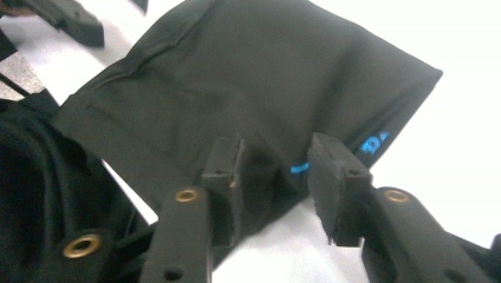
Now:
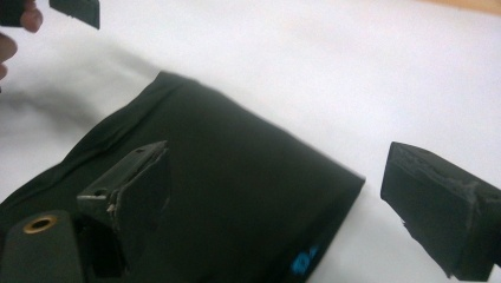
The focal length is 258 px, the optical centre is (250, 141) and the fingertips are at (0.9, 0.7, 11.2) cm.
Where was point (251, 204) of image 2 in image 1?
[319, 93]
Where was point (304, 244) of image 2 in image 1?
[374, 129]
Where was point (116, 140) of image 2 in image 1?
[183, 34]
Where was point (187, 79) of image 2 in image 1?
out of view
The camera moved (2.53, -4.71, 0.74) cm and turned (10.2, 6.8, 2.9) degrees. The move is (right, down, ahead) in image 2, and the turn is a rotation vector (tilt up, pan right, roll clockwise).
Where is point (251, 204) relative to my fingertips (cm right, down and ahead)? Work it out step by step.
Match in image 1: (319, 93)
Lens distortion: small
With the camera's turn undone = (319, 93) rotated by (-10.2, -6.8, -2.9) degrees = (285, 138)
Shift in y = 138 − 204 = -66 px
Pixels from centre = 138 − 141 = -3 px
Depth = (focal length × move down − pixels from centre × move ahead) ÷ shift = (258 × (-4.71) − (-3) × 0.74) ÷ (-66) = (-1215.18 − (-2.22)) ÷ (-66) = -1212.96 ÷ (-66) = 18.4 cm
Right of the camera = (x − centre x) × depth ÷ focal length = (251 − 250) × 18.4 ÷ 258 = 0.1 cm
Down from the camera = (y − centre y) × depth ÷ focal length = (204 − 141) × 18.4 ÷ 258 = 4.5 cm
From the fingertips = (right, down, depth) − fingertips = (0.1, 4.5, 18.4) − (0.9, 0.7, 11.2) = (-0.8, 3.8, 7.2) cm
Between the fingers? no
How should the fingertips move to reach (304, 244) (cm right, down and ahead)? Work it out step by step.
Match in image 1: (374, 129)
Lens distortion: small
With the camera's turn undone = (374, 129) rotated by (-10.2, -6.8, -2.9) degrees = (339, 169)
Shift in y = 169 − 244 = -75 px
Pixels from centre = 169 − 141 = 28 px
Depth = (focal length × move down − pixels from centre × move ahead) ÷ shift = (258 × (-4.71) − 28 × 0.74) ÷ (-75) = (-1215.18 − 20.72) ÷ (-75) = -1235.9 ÷ (-75) = 16.5 cm
Right of the camera = (x − centre x) × depth ÷ focal length = (304 − 250) × 16.5 ÷ 258 = 3.5 cm
Down from the camera = (y − centre y) × depth ÷ focal length = (244 − 141) × 16.5 ÷ 258 = 6.6 cm
From the fingertips = (right, down, depth) − fingertips = (3.5, 6.6, 16.5) − (0.9, 0.7, 11.2) = (2.6, 5.9, 5.3) cm
Between the fingers? no
